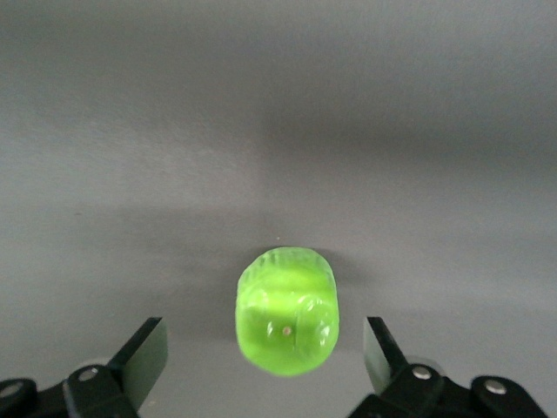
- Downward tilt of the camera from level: 84 deg
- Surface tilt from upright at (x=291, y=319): 77 deg
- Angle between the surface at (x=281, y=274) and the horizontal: 57 deg
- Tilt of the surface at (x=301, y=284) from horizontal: 41 deg
